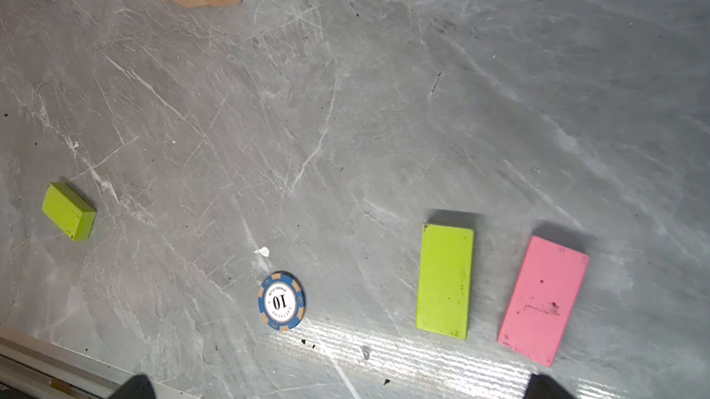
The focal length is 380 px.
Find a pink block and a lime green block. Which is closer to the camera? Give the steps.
Pink block: pixel (553, 266), depth ≈ 20.1 cm
Lime green block: pixel (66, 208), depth ≈ 36.8 cm
Depths: 20.1 < 36.8
Closer to the camera: pink block
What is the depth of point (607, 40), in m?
0.21
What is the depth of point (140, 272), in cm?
34.6
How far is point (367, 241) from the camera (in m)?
0.26
